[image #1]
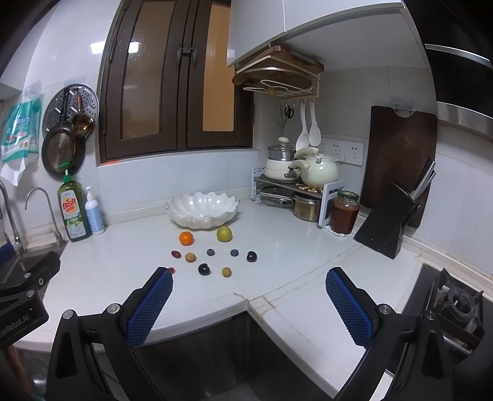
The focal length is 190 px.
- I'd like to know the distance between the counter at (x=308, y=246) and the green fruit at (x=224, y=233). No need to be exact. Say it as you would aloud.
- Ten inches.
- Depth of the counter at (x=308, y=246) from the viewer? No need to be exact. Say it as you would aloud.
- Twenty-two inches.
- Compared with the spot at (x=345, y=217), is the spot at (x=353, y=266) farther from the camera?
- No.
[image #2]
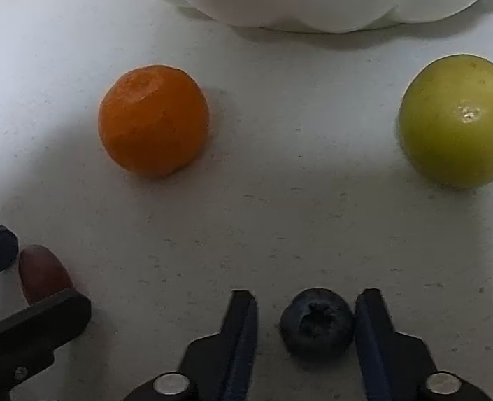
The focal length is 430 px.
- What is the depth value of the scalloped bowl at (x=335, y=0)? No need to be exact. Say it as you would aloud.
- Six inches.
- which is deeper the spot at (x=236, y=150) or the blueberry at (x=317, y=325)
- The spot at (x=236, y=150).
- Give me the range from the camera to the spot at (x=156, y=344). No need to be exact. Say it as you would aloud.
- Five inches.
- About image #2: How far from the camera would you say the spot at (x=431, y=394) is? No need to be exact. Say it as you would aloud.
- Three inches.
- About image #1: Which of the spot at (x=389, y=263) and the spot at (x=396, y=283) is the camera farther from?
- The spot at (x=389, y=263).
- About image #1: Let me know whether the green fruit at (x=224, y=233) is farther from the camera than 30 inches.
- No.
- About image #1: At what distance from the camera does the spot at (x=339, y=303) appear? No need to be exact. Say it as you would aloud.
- Three inches.
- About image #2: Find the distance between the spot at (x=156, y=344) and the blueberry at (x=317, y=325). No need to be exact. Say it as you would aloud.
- Two inches.
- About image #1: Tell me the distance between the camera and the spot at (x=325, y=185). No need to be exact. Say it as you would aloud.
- Twenty-four inches.
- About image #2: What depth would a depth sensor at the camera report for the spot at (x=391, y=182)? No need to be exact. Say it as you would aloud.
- Six inches.
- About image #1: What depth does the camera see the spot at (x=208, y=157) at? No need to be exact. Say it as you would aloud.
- Thirty-two inches.
